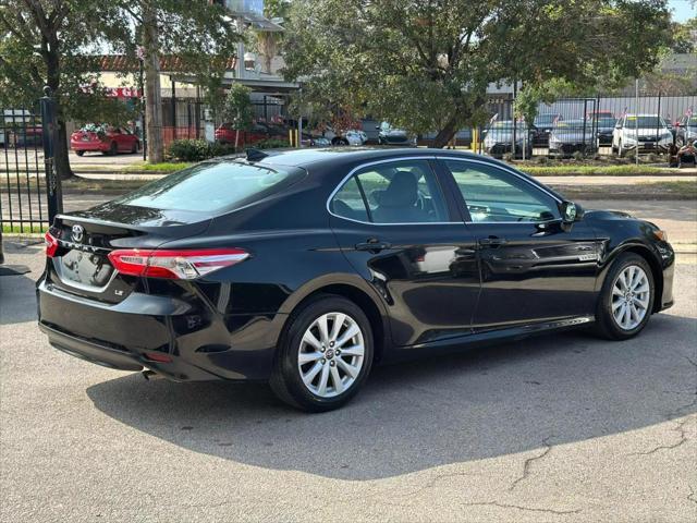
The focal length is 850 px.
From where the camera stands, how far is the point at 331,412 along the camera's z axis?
17.0ft

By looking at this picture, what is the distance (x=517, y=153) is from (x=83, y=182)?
55.1 feet

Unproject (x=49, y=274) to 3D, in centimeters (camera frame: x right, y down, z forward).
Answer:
(-191, 8, 542)

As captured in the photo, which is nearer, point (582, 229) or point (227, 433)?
point (227, 433)

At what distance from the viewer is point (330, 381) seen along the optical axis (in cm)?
517

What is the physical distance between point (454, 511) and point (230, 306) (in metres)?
1.67

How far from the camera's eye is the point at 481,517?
3.85 meters

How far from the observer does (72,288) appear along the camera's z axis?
514cm

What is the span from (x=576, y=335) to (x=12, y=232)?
890 centimetres

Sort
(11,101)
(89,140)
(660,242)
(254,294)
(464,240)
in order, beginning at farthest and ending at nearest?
(89,140) → (11,101) → (660,242) → (464,240) → (254,294)

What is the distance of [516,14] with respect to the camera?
1953 cm

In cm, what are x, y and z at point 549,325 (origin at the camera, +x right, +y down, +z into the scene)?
(150, 48, 637)

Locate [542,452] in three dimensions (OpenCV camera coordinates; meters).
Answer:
(1.05, 1.03, 4.60)

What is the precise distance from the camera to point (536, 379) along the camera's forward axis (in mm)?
5914

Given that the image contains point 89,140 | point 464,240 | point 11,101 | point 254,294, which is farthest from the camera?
point 89,140

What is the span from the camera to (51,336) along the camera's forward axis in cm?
531

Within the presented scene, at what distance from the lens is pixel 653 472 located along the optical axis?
438cm

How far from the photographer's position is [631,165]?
29.1 metres

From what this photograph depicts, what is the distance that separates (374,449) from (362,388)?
105 cm

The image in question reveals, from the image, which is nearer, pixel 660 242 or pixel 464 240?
pixel 464 240

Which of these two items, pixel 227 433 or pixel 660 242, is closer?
pixel 227 433

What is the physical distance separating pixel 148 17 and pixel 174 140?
11.6 m

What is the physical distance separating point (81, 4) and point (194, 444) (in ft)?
53.6
